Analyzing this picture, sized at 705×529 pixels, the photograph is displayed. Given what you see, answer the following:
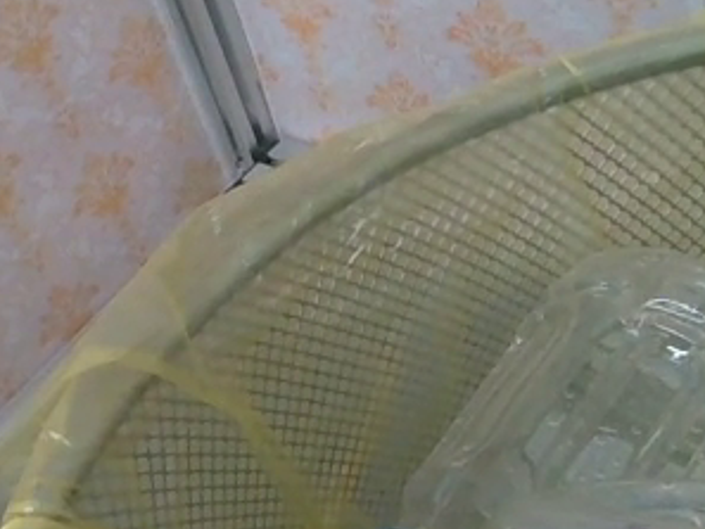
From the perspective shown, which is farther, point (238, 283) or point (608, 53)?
point (608, 53)

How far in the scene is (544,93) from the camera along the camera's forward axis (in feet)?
0.63

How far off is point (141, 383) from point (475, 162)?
8.1 cm

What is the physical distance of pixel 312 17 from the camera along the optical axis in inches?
23.82

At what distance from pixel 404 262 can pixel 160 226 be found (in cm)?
52.1

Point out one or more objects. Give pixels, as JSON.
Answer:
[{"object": "clear bottle", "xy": [651, 375]}]

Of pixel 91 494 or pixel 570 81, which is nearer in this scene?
pixel 91 494

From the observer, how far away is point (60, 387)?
0.15m

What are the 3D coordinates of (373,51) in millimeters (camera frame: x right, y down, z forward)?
(11, -131, 592)

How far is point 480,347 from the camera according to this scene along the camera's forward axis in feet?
0.70

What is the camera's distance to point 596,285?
0.20m

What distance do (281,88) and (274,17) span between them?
0.06m

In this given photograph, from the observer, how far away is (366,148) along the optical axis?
184 mm

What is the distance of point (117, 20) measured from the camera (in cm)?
60.6

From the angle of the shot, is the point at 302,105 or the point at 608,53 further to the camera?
the point at 302,105

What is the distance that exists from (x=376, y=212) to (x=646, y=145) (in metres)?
0.06

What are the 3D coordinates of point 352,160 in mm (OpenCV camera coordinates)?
(-1, -20, 183)

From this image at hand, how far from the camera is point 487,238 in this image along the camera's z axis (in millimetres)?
200
